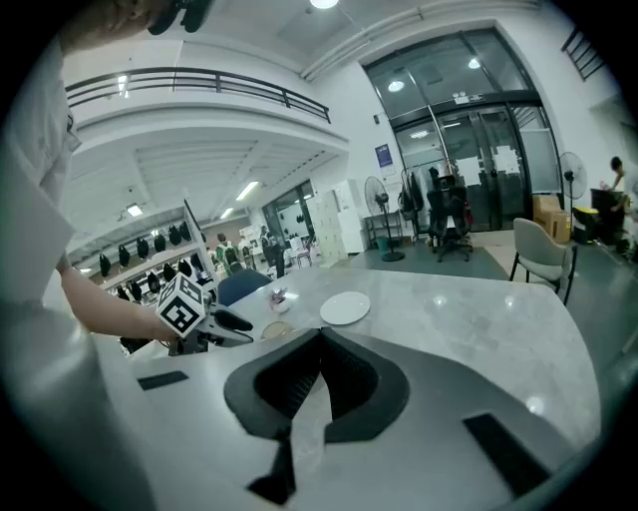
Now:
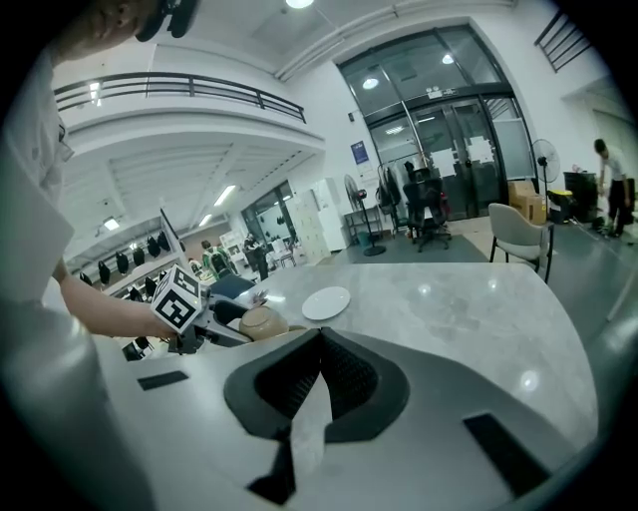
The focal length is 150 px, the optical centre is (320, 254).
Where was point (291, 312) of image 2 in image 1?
[308, 313]
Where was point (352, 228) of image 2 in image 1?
[371, 231]
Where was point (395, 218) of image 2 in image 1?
[416, 224]
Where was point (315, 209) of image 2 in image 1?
[335, 209]
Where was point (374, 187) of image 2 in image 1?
[397, 191]
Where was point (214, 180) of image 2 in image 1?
[238, 175]
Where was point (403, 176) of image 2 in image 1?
[427, 182]
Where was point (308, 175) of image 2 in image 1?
[330, 175]
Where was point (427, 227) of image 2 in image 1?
[448, 236]
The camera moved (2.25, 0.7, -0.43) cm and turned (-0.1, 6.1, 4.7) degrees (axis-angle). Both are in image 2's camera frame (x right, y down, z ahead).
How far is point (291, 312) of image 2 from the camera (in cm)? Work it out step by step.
Match in image 1: (308, 313)
Lens distortion: small
With the camera's turn undone = (308, 313) rotated by (0.1, -6.1, -4.7) degrees = (297, 315)
Disparity in x = 297 - 291 = 6 px, too small to triangulate
Estimated depth ≈ 47.6 cm
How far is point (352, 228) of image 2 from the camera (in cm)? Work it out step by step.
Match in image 1: (371, 231)
Lens distortion: small
With the camera's turn undone = (371, 231) rotated by (0.1, -6.1, -4.7) degrees = (352, 228)
Disparity in x = 352 - 352 = 0 px, too small to triangulate
Estimated depth ≈ 355.8 cm
